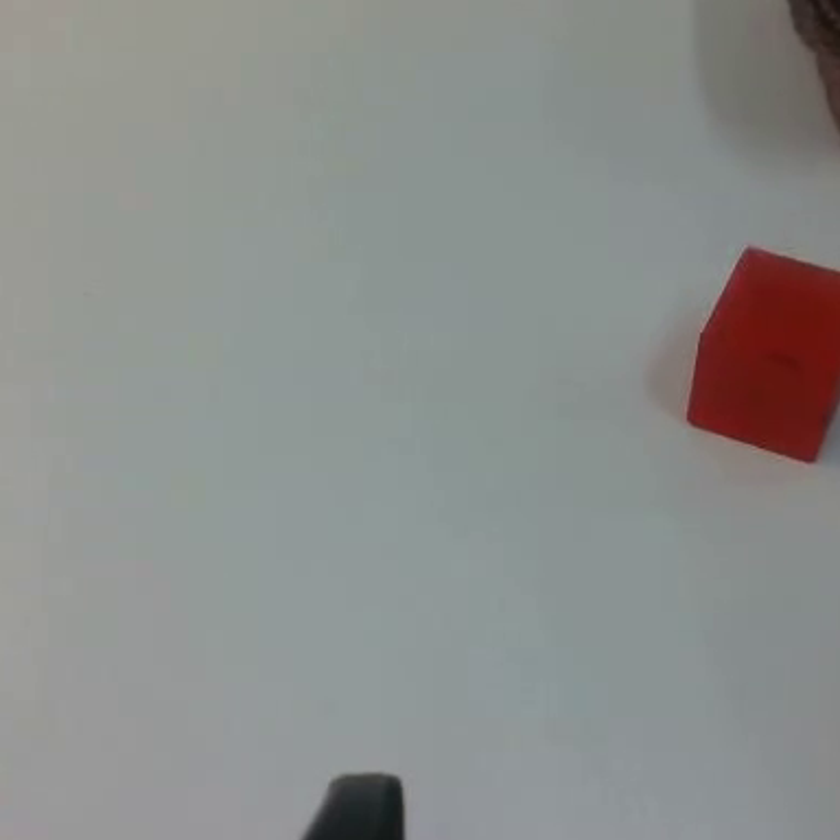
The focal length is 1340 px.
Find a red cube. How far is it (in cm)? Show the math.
Pixel: (779, 340)
Edge pixels: (748, 444), (803, 264)
Span in the image = √((803 - 748)² + (444 - 264)²) = 188 px
Physical span ≈ 6.6 cm
Distance from the camera = focal length · physical span / span in the image = 1340 · 6.6 / 188 = 47.0 cm
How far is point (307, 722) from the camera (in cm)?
43.2
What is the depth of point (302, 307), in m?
0.544
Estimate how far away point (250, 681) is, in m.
0.442
